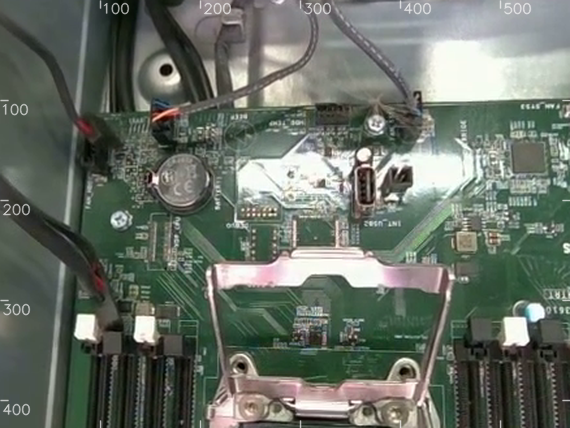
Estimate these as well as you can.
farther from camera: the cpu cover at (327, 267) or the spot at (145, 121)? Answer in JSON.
{"answer": "spot at (145, 121)"}

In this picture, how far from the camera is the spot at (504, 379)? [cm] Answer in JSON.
{"answer_cm": 16.9}

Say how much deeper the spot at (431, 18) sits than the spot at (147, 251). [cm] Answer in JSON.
{"answer_cm": 3.1}

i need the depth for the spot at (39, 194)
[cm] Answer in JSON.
{"answer_cm": 16.7}

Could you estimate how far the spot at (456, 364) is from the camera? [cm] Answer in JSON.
{"answer_cm": 17.3}

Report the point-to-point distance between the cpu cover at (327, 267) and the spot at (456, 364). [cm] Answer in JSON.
{"answer_cm": 7.3}

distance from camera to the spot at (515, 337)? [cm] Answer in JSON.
{"answer_cm": 15.9}

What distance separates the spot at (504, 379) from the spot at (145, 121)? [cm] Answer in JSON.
{"answer_cm": 15.6}

